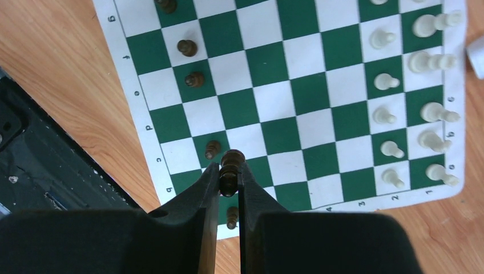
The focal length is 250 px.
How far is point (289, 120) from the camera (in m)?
0.26
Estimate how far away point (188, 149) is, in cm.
26.7
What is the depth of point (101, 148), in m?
0.27
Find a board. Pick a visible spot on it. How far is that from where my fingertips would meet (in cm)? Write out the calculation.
Where the fingertips would meet: pixel (229, 167), depth ≈ 14.9 cm
Board: pixel (278, 135), depth ≈ 26.0 cm
Ahead = object depth - fingertip depth = 26.0 - 14.9 = 11.1 cm
Right of the fingertips ≈ 4.6 cm
Down from the fingertips ≈ -2.0 cm
Total distance = sqrt(ahead^2 + right^2 + down^2) = sqrt(11.1^2 + 4.6^2 + (-2.0)^2) = 12.2 cm
